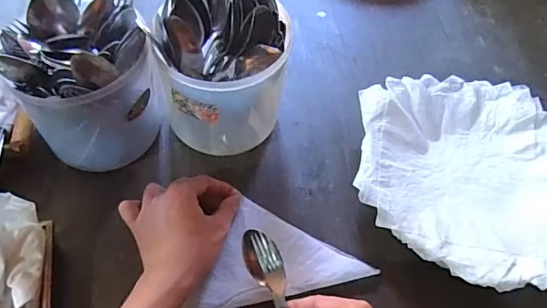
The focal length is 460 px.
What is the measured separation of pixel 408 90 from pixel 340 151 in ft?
0.35

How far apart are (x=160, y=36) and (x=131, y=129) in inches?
4.75

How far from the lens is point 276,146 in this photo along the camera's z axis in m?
0.56

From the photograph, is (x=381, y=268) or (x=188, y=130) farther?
(x=188, y=130)

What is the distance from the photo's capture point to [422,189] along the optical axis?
0.51 m

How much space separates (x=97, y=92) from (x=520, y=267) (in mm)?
433

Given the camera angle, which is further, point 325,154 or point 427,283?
point 325,154

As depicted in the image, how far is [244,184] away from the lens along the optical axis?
0.52 meters

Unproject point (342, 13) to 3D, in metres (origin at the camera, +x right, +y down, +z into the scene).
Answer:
(0.101, -0.208, 0.693)

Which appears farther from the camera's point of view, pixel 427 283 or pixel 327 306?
pixel 427 283

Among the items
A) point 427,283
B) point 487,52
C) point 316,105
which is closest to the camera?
point 427,283

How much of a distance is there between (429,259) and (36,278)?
37.7 centimetres

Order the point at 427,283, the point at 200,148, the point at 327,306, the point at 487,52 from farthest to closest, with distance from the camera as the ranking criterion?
the point at 487,52 → the point at 200,148 → the point at 427,283 → the point at 327,306

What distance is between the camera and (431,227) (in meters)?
0.48

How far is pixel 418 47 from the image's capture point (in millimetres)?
667

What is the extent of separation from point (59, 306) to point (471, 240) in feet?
1.35

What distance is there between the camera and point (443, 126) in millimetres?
559

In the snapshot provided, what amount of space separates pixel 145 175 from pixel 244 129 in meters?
0.13

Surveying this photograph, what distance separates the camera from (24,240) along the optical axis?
42.6 centimetres

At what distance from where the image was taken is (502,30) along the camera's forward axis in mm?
689

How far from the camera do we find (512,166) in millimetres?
542

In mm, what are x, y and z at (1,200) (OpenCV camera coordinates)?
(-264, 45, 431)

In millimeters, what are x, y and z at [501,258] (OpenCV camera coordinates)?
(221, 101, 471)
